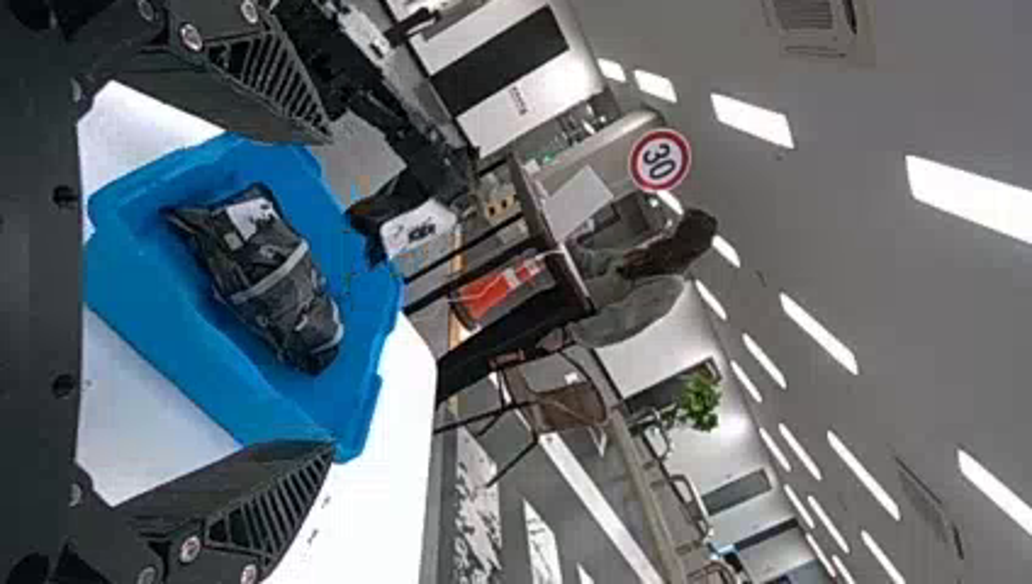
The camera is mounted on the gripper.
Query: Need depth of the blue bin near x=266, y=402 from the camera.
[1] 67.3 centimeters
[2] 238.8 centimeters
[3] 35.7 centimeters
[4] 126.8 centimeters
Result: 3
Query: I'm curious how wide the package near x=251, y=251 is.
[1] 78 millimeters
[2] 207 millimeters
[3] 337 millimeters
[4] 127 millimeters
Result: 1
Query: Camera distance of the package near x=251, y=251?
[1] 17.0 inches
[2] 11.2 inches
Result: 1
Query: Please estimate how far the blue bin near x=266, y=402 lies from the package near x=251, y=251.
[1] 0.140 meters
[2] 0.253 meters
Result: 1
